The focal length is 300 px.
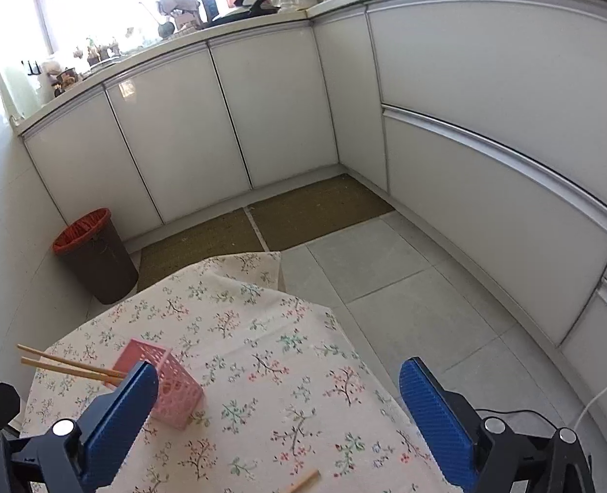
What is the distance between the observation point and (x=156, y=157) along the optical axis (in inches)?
40.62

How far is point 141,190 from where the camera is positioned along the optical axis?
1.073 metres

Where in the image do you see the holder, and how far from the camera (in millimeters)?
[168, 390], 295 millimeters

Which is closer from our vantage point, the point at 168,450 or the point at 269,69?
the point at 168,450

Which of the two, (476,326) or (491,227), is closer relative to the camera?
(491,227)

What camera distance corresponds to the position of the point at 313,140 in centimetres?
123.6

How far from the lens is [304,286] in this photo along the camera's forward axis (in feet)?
2.863

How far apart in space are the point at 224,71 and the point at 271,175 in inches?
19.34

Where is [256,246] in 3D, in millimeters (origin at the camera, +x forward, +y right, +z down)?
(1071, -167, -2)

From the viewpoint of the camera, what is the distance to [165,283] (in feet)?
1.770

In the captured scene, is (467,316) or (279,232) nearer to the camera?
(467,316)

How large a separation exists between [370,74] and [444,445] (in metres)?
0.959

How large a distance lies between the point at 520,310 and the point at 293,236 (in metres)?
0.769

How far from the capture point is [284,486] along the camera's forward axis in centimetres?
24.6

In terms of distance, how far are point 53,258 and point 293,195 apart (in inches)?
40.54

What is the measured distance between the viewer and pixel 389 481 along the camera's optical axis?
232 millimetres

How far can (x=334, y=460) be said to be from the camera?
26.4 cm

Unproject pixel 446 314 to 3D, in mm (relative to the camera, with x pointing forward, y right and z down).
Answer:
(699, 370, 164)
